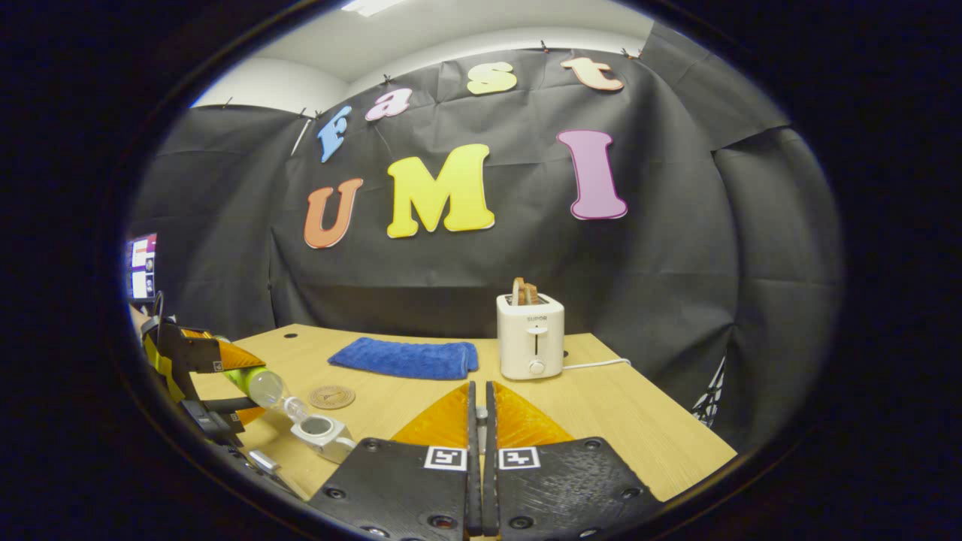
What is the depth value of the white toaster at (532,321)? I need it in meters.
0.403 m
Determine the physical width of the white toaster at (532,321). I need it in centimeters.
12.0 cm
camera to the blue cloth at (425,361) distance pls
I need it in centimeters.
50.1 cm
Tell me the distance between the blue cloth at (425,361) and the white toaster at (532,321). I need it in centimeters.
26.7 cm
